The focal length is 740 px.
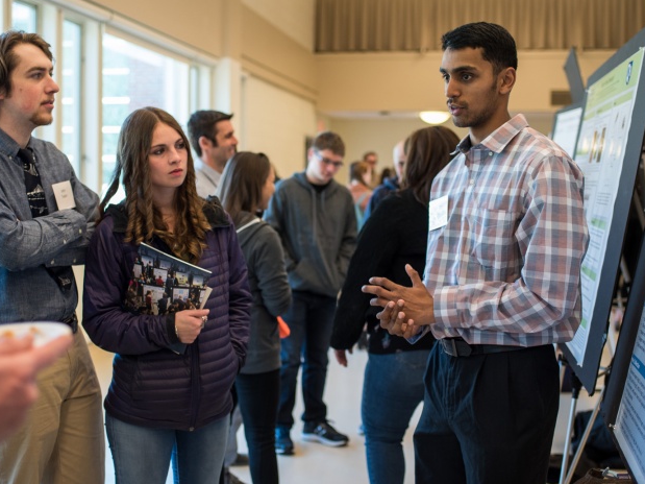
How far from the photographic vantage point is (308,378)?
4251mm

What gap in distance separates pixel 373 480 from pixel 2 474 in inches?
55.5

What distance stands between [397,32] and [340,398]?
9106 mm

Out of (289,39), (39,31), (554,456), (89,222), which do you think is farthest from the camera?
(289,39)

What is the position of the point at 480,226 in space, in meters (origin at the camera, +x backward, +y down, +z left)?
(-1.84, -0.04, -0.39)

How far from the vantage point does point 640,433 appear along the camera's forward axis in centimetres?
156

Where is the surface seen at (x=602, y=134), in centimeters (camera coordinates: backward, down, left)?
(-258, -37, -97)

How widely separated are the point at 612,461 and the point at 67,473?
8.36 feet

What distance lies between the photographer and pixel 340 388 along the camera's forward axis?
5.28m

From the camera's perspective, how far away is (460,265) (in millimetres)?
1886

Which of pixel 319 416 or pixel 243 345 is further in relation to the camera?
pixel 319 416

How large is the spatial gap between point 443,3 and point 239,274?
37.2 ft

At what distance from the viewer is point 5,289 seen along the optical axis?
190cm

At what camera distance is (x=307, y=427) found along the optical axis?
4241 millimetres

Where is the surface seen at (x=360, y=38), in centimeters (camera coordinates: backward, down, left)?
(-1300, -359, -66)

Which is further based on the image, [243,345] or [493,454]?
[243,345]

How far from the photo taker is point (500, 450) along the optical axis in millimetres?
1774

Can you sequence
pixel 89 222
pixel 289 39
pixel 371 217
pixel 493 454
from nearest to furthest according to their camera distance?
pixel 493 454
pixel 89 222
pixel 371 217
pixel 289 39

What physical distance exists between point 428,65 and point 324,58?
1.82 metres

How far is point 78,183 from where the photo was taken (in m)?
2.22

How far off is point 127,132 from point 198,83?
657 centimetres

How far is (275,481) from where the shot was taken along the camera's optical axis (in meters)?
2.82

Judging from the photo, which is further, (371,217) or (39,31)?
(39,31)
